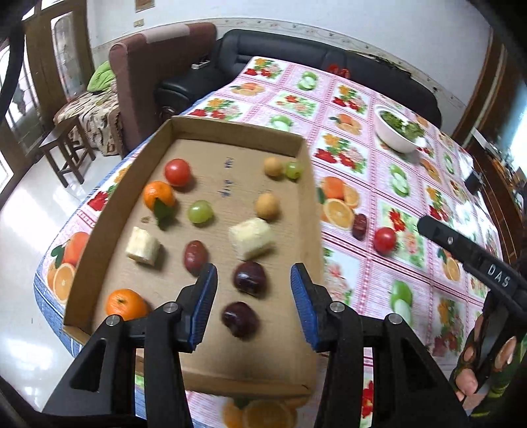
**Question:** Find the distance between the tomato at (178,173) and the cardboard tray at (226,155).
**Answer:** About 87 mm.

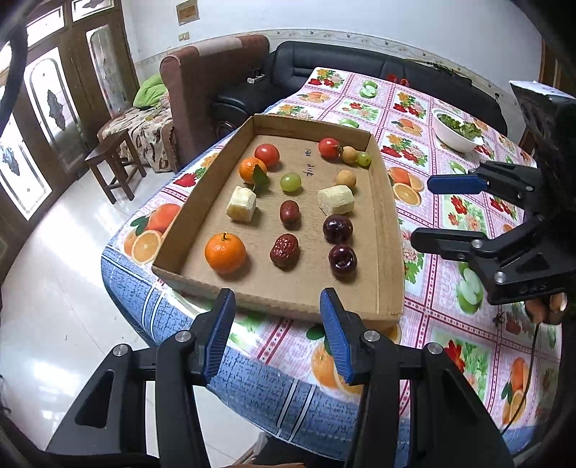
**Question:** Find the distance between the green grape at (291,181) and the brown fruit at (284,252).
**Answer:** About 97 mm.

